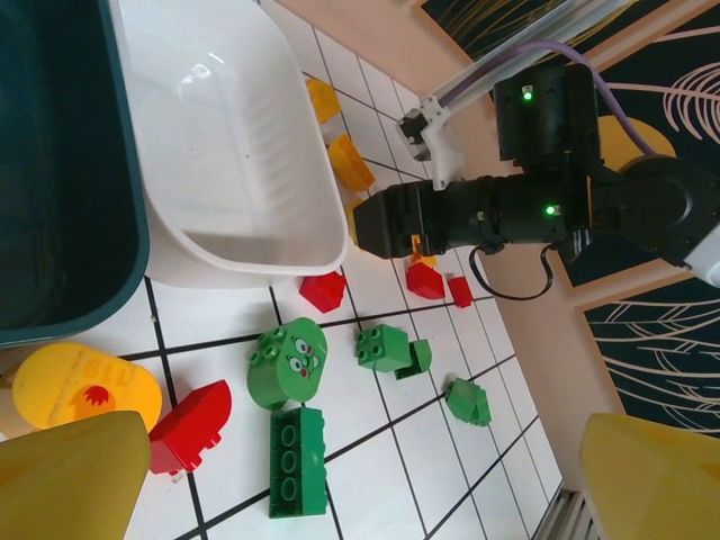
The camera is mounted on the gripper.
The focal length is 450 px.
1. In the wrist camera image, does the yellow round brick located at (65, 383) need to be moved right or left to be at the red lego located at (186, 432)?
Right
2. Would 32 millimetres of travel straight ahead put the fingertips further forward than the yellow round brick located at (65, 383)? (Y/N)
N
